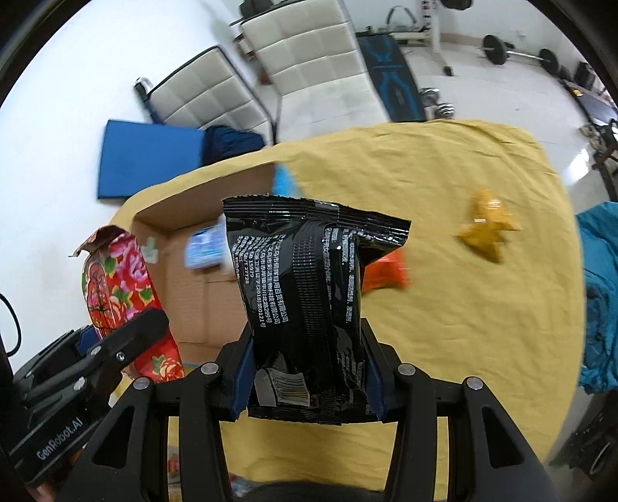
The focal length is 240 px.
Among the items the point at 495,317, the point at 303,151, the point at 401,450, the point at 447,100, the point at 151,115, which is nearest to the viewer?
the point at 401,450

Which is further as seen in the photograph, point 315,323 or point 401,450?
point 315,323

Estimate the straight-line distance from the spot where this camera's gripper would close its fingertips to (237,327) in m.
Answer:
0.279

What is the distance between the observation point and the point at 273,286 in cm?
9.2

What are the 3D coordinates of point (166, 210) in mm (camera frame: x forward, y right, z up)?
(368, -251, 94)

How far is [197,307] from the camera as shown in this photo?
40.7 cm

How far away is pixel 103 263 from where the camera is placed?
4.49 inches

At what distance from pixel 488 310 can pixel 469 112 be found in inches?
56.23

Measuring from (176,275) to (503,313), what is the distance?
0.578 m

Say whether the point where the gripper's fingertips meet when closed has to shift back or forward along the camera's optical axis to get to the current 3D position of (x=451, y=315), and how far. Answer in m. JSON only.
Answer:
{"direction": "forward", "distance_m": 0.145}

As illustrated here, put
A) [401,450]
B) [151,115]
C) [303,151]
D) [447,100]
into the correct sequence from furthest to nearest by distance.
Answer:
[447,100] > [151,115] > [303,151] > [401,450]

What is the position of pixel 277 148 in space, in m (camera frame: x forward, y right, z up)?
(0.408, -0.055, 0.213)

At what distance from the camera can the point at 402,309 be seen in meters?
0.300

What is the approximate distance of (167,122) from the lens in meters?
0.763

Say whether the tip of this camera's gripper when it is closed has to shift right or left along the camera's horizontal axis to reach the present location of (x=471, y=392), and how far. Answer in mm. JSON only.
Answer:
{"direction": "right", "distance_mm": 53}

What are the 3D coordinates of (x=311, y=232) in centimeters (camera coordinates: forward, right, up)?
(9.0, 0.2, 1.2)

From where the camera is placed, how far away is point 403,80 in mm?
988

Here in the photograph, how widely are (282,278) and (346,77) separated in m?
1.069

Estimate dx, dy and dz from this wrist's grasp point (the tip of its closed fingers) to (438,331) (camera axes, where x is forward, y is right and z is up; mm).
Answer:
(147, 177, -56)

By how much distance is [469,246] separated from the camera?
0.280m

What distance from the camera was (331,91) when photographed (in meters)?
0.796

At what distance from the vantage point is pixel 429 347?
27.7 centimetres

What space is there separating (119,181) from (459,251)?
0.916 meters

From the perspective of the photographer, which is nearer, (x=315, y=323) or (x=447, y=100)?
(x=315, y=323)

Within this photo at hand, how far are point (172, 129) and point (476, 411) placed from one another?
1034 mm

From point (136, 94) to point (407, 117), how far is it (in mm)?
1291
